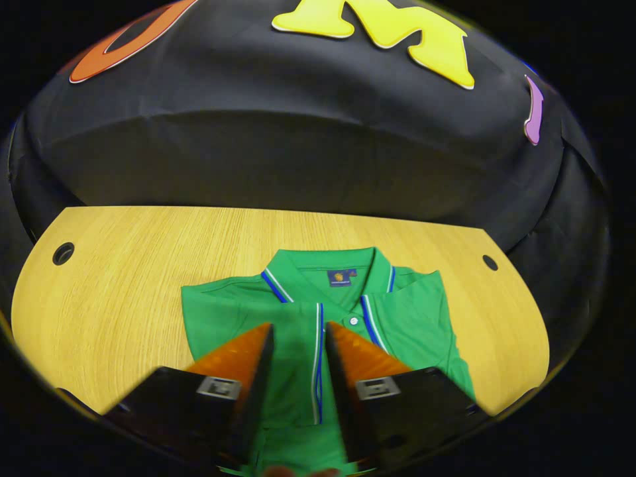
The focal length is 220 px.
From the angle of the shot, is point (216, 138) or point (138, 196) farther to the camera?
point (138, 196)

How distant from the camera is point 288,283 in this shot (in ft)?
0.71

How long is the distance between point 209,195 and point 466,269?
0.46 meters

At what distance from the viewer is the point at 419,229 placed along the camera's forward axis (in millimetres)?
382

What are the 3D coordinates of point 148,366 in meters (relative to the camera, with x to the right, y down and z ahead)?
(-0.147, 0.129, 0.106)

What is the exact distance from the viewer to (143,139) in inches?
7.42

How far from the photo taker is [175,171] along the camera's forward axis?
0.810 feet

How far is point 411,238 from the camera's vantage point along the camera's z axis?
1.152ft

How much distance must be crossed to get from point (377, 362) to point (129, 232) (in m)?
0.35

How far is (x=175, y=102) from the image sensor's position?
0.550 feet

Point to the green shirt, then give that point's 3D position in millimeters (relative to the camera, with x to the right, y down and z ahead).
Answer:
[412, 324], at (105, 106, 198)

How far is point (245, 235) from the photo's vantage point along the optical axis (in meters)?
0.27

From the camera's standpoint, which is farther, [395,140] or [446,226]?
[446,226]

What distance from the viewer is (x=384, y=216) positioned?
392mm

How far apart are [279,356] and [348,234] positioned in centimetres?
22.0

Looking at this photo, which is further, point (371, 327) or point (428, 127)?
point (428, 127)

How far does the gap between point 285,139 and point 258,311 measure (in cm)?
23.6

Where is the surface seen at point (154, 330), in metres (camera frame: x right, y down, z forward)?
(-0.153, 0.099, 0.137)
